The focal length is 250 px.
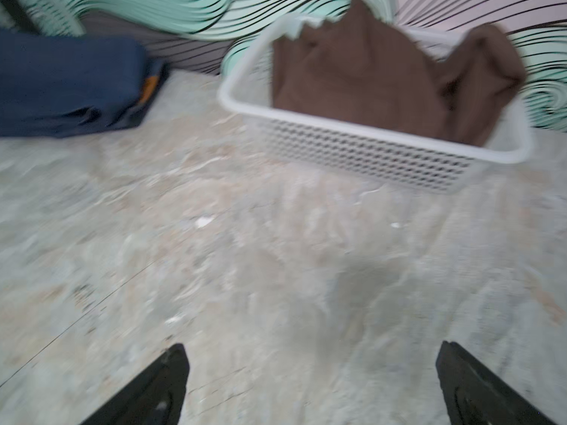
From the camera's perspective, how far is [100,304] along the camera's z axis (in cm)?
28.6

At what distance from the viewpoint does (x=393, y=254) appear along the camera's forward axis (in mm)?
295

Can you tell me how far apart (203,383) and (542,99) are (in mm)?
609

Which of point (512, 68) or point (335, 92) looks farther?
point (335, 92)

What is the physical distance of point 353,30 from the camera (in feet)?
1.162

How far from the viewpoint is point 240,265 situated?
0.985 feet

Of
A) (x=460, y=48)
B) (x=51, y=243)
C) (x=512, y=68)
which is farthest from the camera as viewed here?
(x=51, y=243)

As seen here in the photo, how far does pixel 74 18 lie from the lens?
0.584m

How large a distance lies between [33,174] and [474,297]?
1.984ft

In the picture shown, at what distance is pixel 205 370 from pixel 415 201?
1.025 feet

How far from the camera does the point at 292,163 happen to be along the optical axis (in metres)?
0.385

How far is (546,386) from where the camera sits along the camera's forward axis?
21.3 cm

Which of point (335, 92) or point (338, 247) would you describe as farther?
point (335, 92)

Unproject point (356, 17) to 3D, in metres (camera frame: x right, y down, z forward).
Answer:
(0.107, -0.262, 0.356)

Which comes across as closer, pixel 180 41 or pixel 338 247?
pixel 338 247

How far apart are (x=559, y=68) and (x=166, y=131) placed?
627mm

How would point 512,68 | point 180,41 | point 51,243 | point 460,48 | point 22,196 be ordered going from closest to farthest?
1. point 512,68
2. point 460,48
3. point 51,243
4. point 22,196
5. point 180,41

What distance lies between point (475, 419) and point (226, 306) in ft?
0.778

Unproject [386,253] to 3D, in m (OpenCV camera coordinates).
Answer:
(0.126, 0.046, 0.296)

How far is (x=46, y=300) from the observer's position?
293 mm

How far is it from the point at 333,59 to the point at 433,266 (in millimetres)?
295

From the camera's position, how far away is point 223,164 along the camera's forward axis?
393 mm

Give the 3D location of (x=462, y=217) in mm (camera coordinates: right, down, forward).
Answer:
(242, 7, 318)
